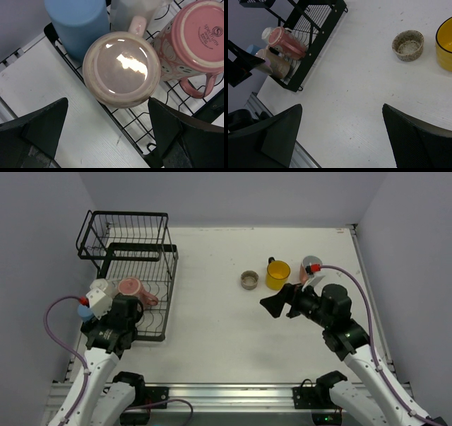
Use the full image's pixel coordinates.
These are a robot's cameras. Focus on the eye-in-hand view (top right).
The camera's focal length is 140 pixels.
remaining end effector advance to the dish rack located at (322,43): 14.6 inches
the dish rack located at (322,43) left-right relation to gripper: left
